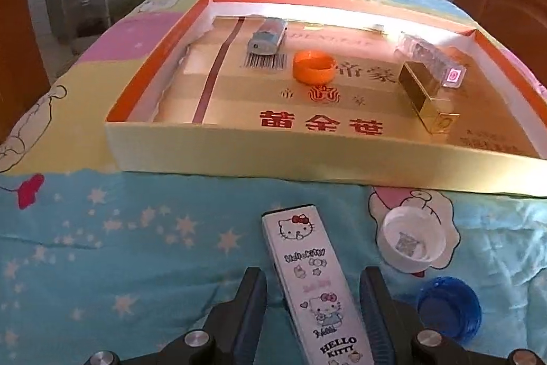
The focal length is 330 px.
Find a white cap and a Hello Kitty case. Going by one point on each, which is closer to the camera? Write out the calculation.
White cap: at (411, 240), depth ≈ 14.1 cm
Hello Kitty case: at (315, 299), depth ≈ 11.6 cm
Compare the depths: 11.6 < 14.1
Closer to the camera: Hello Kitty case
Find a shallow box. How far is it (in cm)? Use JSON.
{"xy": [345, 161], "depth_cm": 15.3}
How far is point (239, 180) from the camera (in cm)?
15.8
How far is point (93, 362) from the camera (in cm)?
6.1
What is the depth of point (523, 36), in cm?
61.6
